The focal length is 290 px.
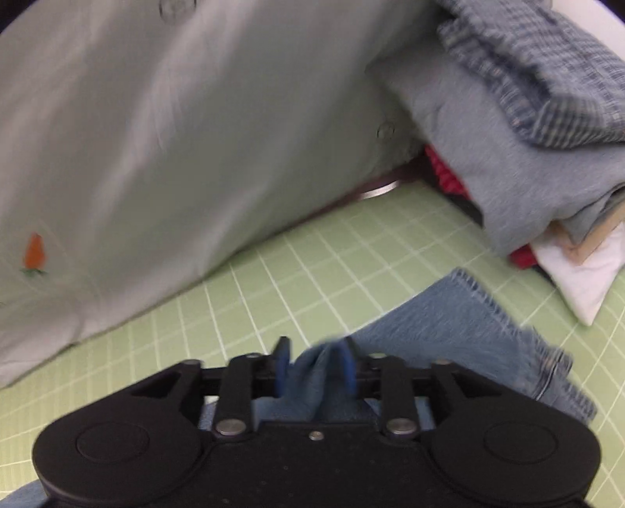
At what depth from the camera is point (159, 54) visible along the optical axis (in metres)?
0.138

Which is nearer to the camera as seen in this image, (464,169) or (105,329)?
(464,169)

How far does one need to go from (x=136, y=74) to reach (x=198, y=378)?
0.206 meters

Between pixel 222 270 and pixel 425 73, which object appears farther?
pixel 222 270

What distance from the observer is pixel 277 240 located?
36.0 cm

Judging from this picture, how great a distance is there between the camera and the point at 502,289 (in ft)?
0.847

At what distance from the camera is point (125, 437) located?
4.3 cm

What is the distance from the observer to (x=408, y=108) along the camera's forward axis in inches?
9.94

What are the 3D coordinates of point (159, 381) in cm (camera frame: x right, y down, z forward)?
(-4.8, 3.4, 7.1)

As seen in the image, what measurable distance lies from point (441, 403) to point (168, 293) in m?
0.322

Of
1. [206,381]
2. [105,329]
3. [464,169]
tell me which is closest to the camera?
[206,381]

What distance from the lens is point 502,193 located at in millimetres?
198

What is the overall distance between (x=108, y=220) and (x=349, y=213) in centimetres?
29.0

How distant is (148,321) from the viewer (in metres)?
0.295

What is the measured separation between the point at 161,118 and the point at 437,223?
0.325m

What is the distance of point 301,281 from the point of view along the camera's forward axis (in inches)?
12.08

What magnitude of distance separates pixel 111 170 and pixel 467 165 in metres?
0.305

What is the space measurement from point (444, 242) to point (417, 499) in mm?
321

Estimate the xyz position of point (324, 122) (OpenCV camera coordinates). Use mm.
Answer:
(3, -149, 271)

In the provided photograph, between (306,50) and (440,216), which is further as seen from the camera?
(440,216)

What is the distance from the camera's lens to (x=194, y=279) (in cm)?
31.8

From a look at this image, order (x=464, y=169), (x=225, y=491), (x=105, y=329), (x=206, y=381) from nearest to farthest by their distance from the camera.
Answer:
(x=225, y=491) → (x=206, y=381) → (x=464, y=169) → (x=105, y=329)

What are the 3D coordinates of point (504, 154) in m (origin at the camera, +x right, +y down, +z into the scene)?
(0.151, -0.093, 0.189)
